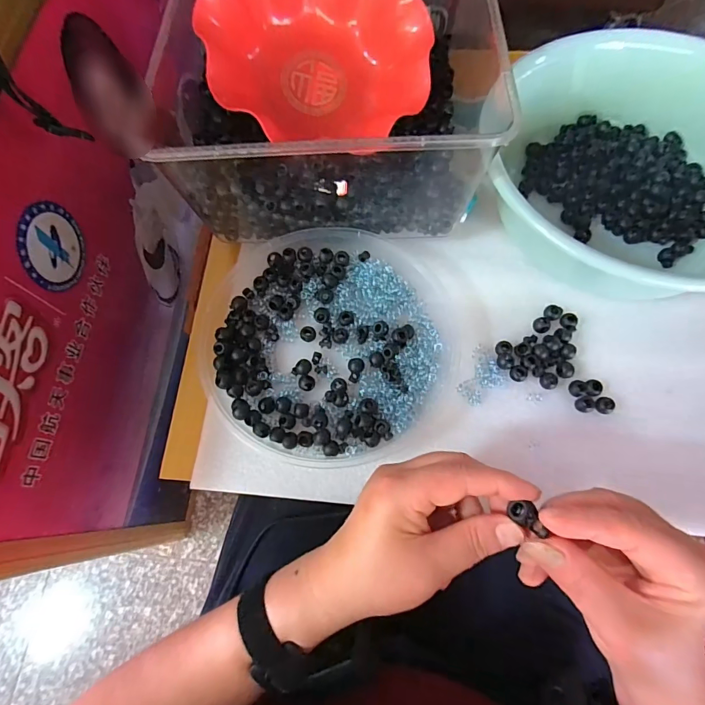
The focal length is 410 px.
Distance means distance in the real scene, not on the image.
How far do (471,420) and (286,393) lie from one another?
0.174m

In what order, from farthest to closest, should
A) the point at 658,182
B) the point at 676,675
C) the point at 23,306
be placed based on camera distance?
the point at 658,182
the point at 23,306
the point at 676,675

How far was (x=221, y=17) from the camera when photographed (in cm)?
42.3

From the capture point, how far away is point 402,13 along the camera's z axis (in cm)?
45.7

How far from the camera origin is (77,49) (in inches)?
17.94

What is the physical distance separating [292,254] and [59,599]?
876mm

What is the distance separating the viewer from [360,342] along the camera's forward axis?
1.326ft

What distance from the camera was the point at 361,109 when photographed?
1.541ft

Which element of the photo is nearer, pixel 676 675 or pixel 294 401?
pixel 676 675

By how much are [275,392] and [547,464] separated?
253 mm

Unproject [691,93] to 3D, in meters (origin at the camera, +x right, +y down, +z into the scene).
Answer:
(0.347, -0.265, 0.440)

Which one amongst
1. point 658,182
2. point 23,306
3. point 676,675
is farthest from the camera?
point 658,182

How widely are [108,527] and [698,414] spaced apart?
69.6cm

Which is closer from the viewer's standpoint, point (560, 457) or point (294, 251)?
point (560, 457)

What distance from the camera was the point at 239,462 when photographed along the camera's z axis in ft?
1.196

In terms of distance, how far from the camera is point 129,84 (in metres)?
0.529

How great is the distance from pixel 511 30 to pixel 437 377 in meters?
1.532

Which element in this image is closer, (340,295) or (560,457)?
(560,457)

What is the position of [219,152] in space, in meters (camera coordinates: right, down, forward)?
(-0.101, -0.150, 0.312)

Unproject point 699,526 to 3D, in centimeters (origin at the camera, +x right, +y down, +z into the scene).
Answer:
(28.6, 14.5, 34.2)

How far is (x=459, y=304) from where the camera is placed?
421mm

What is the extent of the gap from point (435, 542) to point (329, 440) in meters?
0.152

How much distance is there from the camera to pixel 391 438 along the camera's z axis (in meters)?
0.361
